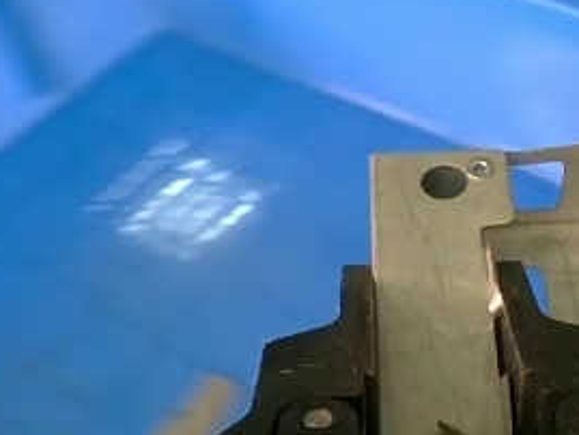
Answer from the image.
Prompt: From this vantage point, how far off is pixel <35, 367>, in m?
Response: Approximately 0.296 m.

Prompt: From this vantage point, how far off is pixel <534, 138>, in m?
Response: Approximately 0.326 m.

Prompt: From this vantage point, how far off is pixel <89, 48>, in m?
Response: Approximately 0.387 m.

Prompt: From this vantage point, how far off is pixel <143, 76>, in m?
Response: Approximately 0.390 m.

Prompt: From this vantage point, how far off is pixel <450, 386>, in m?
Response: Approximately 0.142 m.

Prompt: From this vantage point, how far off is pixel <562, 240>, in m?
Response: Approximately 0.183 m.

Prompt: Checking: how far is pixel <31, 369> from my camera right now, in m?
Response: Roughly 0.296 m.

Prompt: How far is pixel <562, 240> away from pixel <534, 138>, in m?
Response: About 0.150 m apart.

